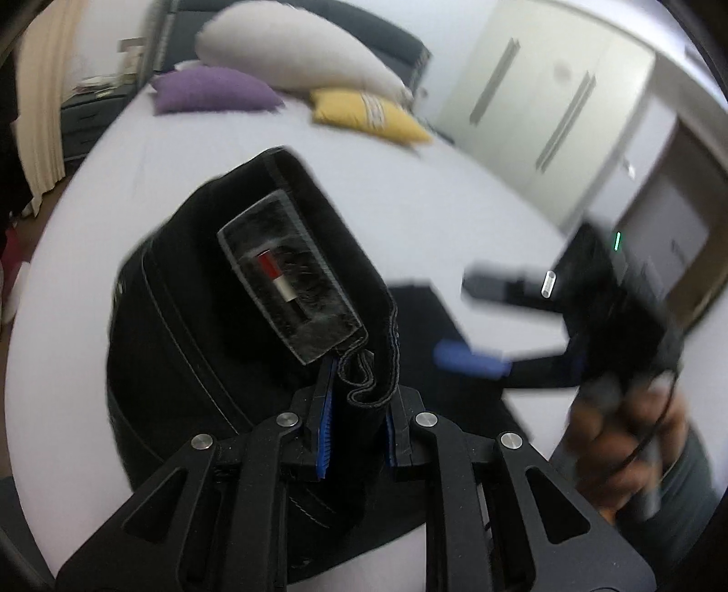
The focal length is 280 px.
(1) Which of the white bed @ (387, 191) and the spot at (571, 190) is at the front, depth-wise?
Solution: Going with the white bed @ (387, 191).
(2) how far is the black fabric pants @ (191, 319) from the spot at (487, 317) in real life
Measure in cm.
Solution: I get 39.7 centimetres.
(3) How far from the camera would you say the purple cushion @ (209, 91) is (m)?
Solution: The camera is 0.631 metres from the purple cushion @ (209, 91).
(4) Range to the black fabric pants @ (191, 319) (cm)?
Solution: I'd estimate 11.5 centimetres.
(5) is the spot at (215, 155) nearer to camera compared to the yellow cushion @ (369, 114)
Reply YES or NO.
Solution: YES.
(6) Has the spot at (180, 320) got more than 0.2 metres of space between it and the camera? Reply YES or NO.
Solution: NO.
